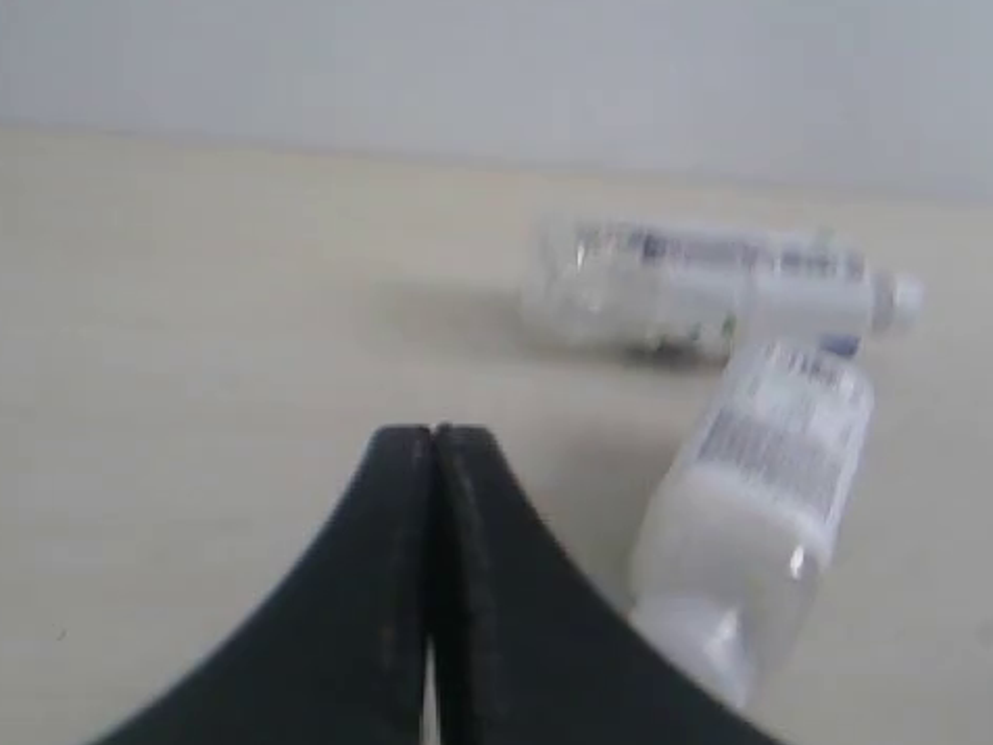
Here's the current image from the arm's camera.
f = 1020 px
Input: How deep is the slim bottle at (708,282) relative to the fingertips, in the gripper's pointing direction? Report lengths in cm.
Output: Looks like 36.2 cm.
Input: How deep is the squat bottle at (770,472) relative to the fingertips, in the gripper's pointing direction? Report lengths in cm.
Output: Looks like 20.9 cm.
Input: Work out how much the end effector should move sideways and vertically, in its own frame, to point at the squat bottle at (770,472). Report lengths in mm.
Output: It's 117 mm right and 136 mm down.
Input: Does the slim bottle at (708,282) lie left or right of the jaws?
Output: Looks like right.
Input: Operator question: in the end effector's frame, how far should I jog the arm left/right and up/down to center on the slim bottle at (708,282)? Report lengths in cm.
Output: Shift 13.4 cm right and 13.1 cm down.
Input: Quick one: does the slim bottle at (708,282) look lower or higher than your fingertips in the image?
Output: The slim bottle at (708,282) is higher in the image.
